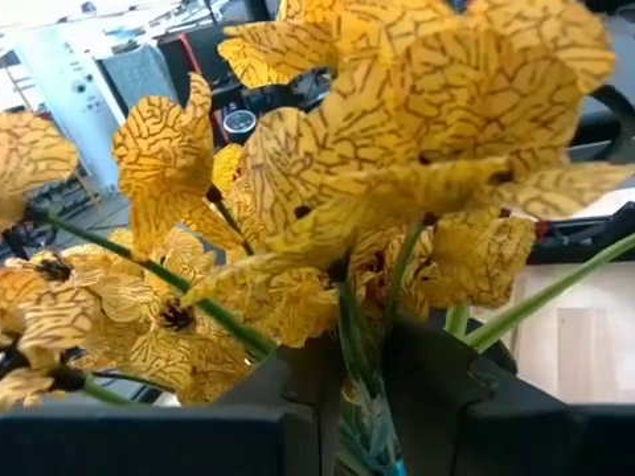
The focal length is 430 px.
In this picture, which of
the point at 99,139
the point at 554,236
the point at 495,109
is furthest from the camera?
the point at 99,139

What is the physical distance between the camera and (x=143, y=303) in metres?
0.120

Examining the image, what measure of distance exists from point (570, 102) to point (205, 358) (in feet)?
0.347

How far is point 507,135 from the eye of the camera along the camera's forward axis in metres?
0.070

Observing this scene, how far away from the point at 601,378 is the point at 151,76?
18.960 feet

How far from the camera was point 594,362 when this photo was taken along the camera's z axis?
0.380 m

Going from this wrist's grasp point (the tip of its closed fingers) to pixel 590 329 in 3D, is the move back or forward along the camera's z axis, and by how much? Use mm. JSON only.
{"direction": "forward", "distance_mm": 305}

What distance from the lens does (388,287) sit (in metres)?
0.095

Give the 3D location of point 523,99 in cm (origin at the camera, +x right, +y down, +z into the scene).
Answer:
(3.3, -2.2, 6.8)

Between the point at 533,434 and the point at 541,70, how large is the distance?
55mm

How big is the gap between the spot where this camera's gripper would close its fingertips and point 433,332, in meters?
0.028

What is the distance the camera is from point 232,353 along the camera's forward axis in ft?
0.395

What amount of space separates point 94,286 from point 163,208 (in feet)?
0.108

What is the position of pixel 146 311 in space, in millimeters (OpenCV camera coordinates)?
(-48, 20, 119)

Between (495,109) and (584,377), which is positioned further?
(584,377)

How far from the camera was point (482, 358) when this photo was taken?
72 millimetres

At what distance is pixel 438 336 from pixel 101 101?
20.301 ft

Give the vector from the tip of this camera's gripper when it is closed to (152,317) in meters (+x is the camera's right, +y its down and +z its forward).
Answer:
(-0.057, 0.002, 0.010)

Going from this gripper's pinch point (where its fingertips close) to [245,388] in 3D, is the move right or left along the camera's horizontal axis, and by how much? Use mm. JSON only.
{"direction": "left", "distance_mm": 22}

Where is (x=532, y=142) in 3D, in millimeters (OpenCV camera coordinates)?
(35, -16, 70)

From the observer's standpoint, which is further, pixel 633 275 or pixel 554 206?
pixel 633 275

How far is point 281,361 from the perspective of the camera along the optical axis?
7.2cm

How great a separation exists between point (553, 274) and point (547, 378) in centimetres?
16.3

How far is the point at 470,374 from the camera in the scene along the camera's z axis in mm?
66

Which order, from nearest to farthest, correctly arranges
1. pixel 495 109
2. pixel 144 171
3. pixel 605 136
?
pixel 495 109 < pixel 144 171 < pixel 605 136

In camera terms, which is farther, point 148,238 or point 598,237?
point 598,237

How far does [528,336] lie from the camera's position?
43.3cm
